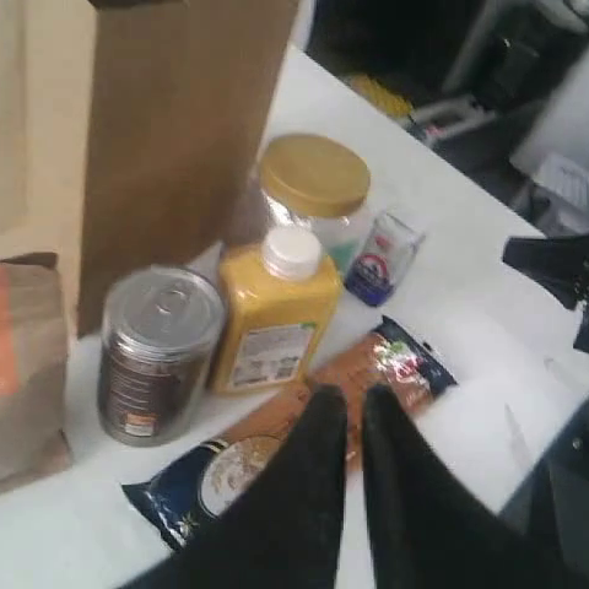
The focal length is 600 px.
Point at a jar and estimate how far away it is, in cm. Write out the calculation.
Position in the image: (313, 180)
Edges: (263, 153), (368, 229)
Size in pixels = sqrt((368 - 263)^2 + (229 - 153)^2) = 130 px
Actual size ≈ 11.3 cm
Depth = focal length * actual size / size in pixels = 600 * 11.3 / 130 = 52.2 cm
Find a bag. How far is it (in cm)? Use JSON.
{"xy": [114, 117], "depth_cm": 34.9}
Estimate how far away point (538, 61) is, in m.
2.41
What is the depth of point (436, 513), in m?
0.07
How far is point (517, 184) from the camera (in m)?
2.59
